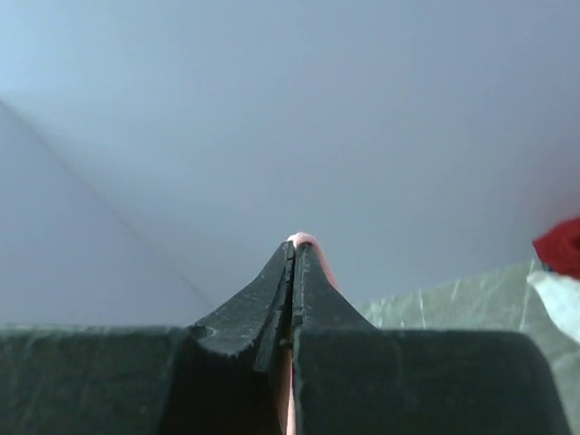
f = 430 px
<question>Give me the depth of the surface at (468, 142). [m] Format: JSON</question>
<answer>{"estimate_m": 0.707}</answer>
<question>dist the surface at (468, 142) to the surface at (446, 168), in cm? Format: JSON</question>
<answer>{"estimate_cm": 6.3}</answer>
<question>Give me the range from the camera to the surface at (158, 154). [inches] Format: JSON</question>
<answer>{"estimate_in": 36.6}</answer>
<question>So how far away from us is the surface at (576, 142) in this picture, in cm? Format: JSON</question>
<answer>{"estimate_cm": 65.4}</answer>
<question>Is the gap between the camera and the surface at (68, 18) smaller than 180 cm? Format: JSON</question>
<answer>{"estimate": true}</answer>
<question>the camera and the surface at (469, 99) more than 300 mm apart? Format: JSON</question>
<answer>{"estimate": true}</answer>
